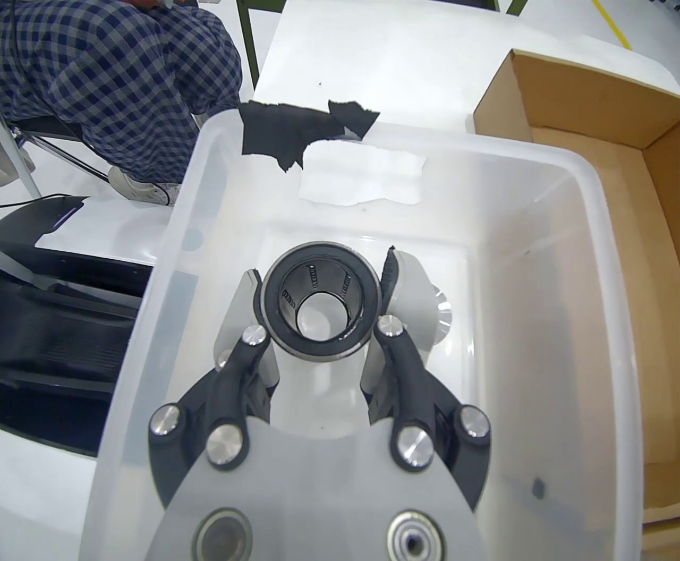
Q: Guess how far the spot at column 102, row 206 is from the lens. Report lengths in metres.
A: That's 0.485 metres.
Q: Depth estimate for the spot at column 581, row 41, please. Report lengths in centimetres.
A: Looks like 30.5 centimetres.
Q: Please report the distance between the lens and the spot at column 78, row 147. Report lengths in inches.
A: The spot at column 78, row 147 sits about 27.1 inches away.
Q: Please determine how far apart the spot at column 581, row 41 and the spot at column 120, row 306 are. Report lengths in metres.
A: roughly 0.899 metres
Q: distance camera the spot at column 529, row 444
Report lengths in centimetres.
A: Approximately 12.8 centimetres.
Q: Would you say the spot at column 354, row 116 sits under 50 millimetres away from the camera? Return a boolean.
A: false
